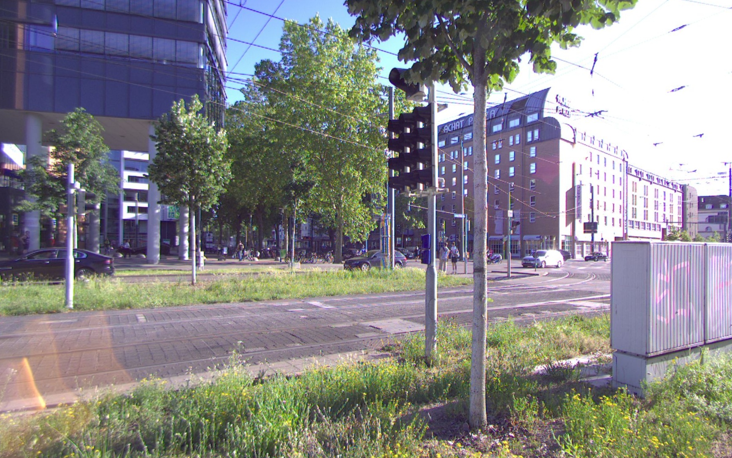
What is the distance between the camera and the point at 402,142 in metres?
5.86

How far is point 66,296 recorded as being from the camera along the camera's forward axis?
10.4m

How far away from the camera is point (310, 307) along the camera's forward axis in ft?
34.3

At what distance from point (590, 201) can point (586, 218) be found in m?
2.88

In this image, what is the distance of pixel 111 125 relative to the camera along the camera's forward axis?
32.3 metres

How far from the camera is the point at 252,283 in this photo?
14.6 m

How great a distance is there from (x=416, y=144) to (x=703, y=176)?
2734 cm

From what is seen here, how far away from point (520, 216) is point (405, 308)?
68.6m

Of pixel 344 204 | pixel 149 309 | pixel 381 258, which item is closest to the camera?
pixel 149 309

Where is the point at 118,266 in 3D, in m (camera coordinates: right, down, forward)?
(-10.16, 1.48, 17.39)

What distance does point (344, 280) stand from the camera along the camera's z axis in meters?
17.2

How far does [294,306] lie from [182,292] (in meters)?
3.88

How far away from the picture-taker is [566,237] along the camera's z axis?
7044cm

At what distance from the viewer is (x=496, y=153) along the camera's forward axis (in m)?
78.2

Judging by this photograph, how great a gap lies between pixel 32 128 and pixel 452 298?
31196 millimetres

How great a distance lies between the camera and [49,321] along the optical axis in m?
8.55

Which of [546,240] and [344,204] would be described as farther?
[546,240]

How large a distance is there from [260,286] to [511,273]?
46.7ft

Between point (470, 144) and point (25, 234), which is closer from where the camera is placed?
point (470, 144)

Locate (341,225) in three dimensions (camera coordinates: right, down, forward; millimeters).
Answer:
(-2264, -286, 38363)

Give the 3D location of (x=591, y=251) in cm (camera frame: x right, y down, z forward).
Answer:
(3691, 349, 6679)

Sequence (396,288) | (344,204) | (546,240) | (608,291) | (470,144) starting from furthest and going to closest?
(546,240) → (344,204) → (396,288) → (608,291) → (470,144)

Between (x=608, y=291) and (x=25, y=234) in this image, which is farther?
(x=25, y=234)
